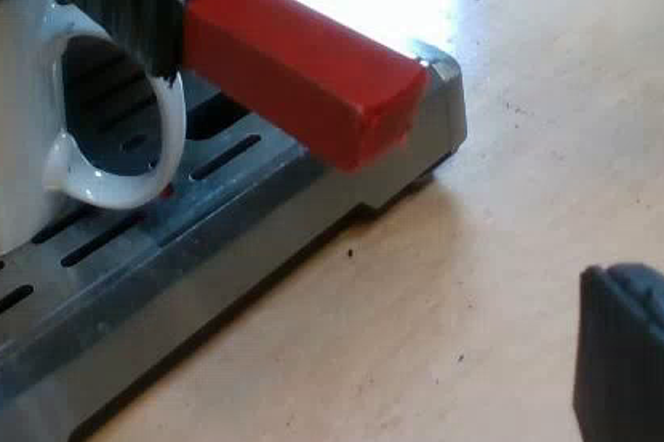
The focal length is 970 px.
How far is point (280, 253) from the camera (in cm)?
37.1
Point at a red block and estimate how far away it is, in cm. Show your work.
Position in the image: (341, 93)
Opposite edges: (184, 17), (409, 130)
Apparent span = √((409 - 184)² + (130 - 17)²) = 252 px
Physical span ≈ 4.9 cm
Distance = focal length · physical span / apparent span = 970 · 4.9 / 252 = 18.9 cm
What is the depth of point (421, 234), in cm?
41.9
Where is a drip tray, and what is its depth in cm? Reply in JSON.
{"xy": [61, 322], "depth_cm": 30.4}
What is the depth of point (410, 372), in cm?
36.1
